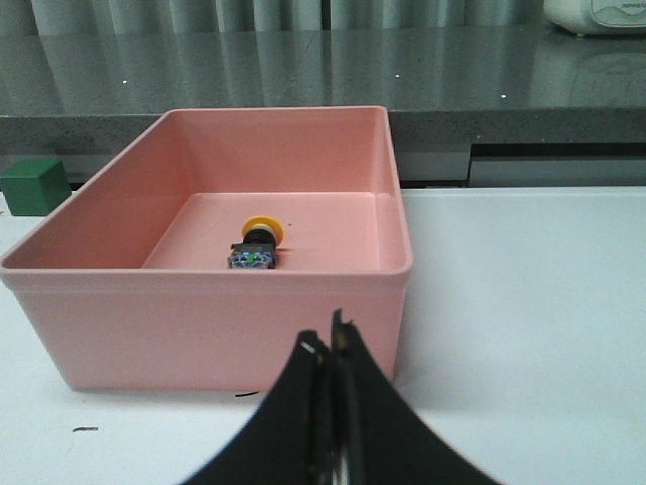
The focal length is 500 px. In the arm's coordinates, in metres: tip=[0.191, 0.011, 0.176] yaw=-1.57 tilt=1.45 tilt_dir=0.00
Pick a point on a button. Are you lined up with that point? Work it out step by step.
Button: at (257, 241)
Spot straight below the gripper: below the picture
Error right in the picture ≈ -0.066 m
Error up in the picture ≈ 0.290 m
Picture right, in the arm's axes = (cos(yaw), sin(yaw)) = (cos(-1.57), sin(-1.57)) = (0.001, -1.000)
Picture up, in the arm's axes = (-sin(yaw), cos(yaw)) = (1.000, 0.001)
Move = error right × picture right + error up × picture up = -0.066 × (0.001, -1.000) + 0.290 × (1.000, 0.001) = (0.290, 0.066) m
Target = tip + move = (0.191, 0.011) + (0.290, 0.066) = (0.481, 0.077) m
Distance to move = √(0.290² + 0.066²) = 0.297 m
Lined up (within 0.02 m)? 0.297 ≥ 0.02, so no
